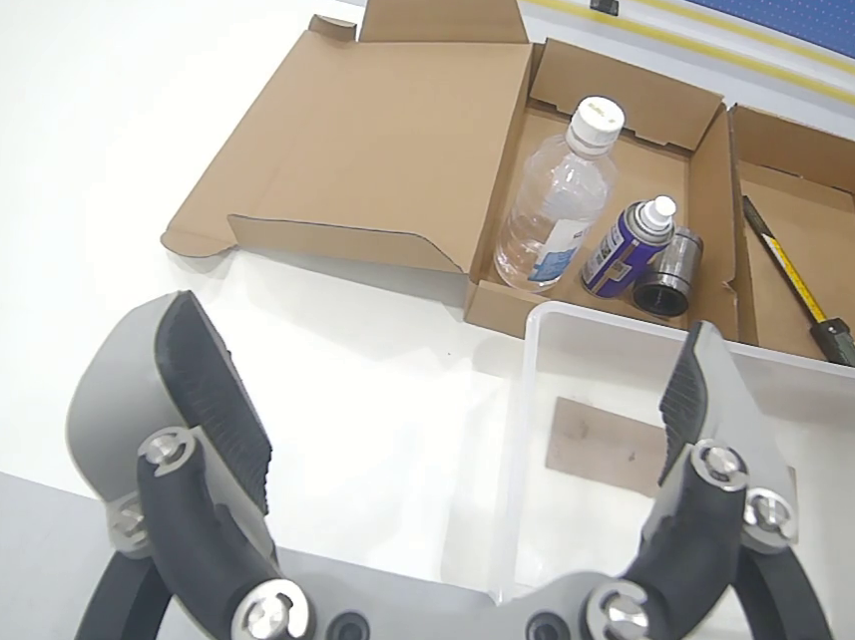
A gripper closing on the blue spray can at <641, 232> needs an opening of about 3.9 centimetres.
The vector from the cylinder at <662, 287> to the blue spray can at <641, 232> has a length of 7.1 centimetres.
